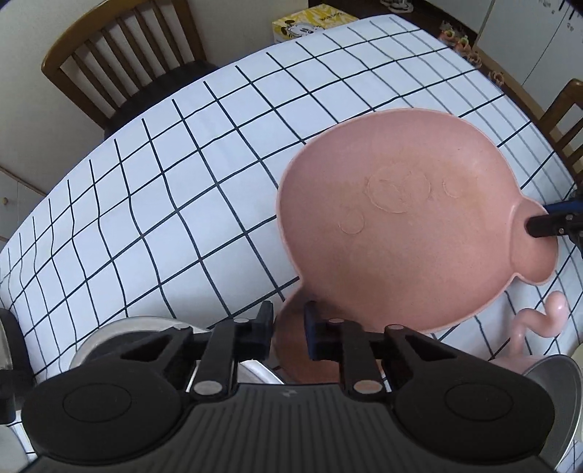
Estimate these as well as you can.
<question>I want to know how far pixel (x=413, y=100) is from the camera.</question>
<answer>8.6 inches</answer>
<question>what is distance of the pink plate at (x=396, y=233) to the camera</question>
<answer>7.0 inches</answer>
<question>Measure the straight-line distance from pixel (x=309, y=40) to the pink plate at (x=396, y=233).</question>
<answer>9.5 inches</answer>
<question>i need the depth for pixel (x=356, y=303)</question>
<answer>6.3 inches</answer>
